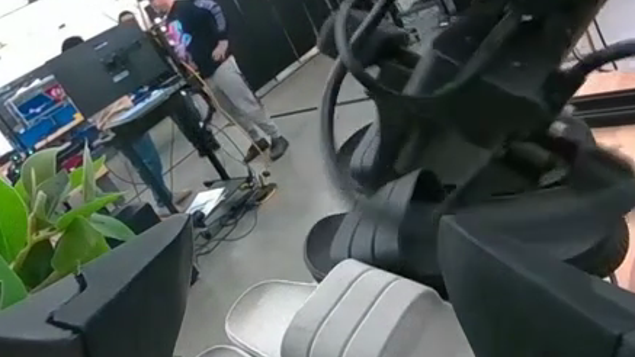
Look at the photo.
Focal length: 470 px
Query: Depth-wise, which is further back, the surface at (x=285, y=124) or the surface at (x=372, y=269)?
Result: The surface at (x=285, y=124)
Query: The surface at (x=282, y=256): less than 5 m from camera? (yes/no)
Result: Yes
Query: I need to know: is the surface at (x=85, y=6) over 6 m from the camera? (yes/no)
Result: No
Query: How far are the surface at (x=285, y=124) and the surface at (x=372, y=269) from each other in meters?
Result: Around 4.20 m
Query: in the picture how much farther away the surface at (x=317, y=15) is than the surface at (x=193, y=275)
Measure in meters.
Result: Around 2.30 m
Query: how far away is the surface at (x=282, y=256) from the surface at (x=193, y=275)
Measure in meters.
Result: Around 0.65 m
